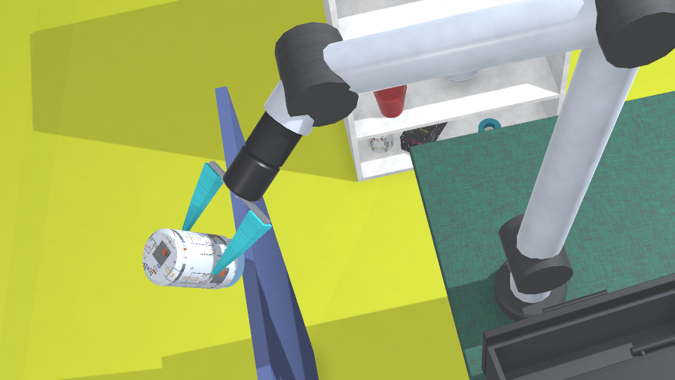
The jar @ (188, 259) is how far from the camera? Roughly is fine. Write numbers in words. One hundred thirty centimetres
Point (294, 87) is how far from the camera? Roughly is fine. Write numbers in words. One hundred twenty-four centimetres
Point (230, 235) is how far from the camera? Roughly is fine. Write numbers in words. Two hundred eighty-two centimetres
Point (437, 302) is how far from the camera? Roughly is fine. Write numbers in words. Two hundred sixty-five centimetres
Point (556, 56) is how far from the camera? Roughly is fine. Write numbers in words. Two hundred sixty-four centimetres
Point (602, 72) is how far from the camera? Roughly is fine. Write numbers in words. One hundred fifteen centimetres
